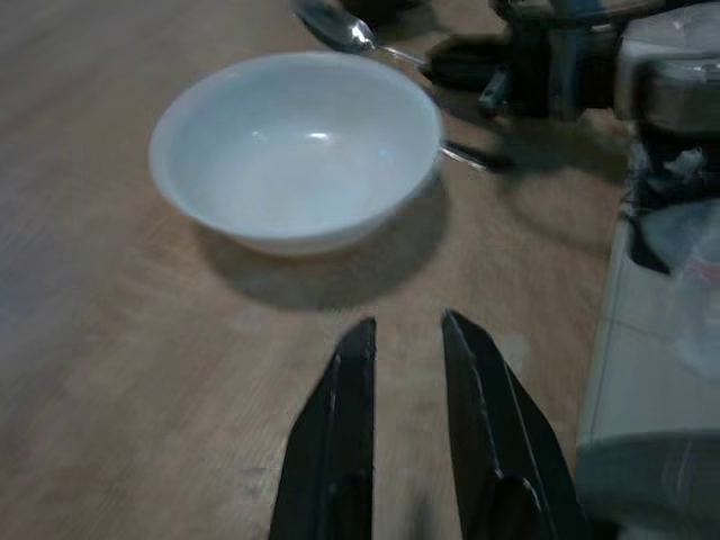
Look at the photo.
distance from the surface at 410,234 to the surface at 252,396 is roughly 120 mm
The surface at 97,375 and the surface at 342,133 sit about 197 mm from each other.
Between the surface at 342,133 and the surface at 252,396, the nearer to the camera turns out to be the surface at 252,396.
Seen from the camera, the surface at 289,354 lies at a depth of 214 mm.
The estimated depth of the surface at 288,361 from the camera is 212 mm.
